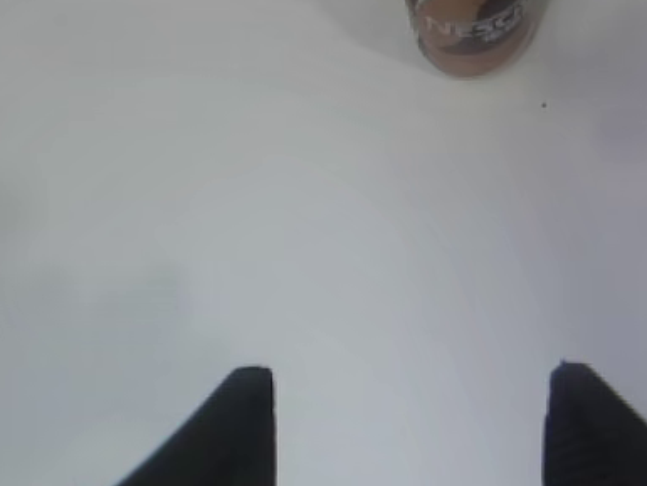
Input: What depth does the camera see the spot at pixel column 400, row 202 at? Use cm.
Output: 39.3cm
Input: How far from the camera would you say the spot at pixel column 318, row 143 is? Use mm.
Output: 408mm
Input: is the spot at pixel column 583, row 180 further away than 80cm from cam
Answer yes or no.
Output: no
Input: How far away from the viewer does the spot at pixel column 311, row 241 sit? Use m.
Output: 0.400m
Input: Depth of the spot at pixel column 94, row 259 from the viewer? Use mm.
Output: 423mm
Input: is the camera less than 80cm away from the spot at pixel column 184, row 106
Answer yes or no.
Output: yes
